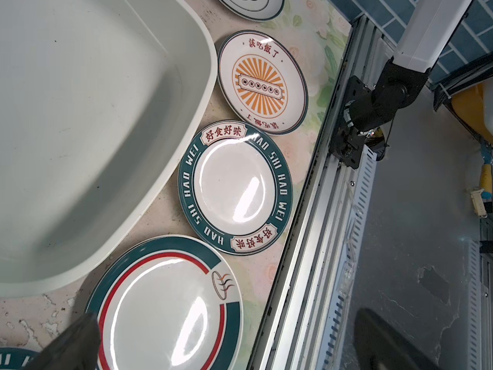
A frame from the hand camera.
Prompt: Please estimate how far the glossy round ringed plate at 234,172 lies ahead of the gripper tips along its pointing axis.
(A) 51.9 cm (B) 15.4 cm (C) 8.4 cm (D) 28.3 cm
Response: D

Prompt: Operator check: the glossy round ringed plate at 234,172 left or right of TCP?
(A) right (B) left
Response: A

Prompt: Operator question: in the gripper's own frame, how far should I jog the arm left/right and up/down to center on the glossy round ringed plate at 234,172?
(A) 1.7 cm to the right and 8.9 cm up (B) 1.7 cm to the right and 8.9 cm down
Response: B

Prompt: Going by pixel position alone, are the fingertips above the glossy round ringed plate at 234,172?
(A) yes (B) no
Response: B

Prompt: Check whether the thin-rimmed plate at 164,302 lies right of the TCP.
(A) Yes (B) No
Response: B

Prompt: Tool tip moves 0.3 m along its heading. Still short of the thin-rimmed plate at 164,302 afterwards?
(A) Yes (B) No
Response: B

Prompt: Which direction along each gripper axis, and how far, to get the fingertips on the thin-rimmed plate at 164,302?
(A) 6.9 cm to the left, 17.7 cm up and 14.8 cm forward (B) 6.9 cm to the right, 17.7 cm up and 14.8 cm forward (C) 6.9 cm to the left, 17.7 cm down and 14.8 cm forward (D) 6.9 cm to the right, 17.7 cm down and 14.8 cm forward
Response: C

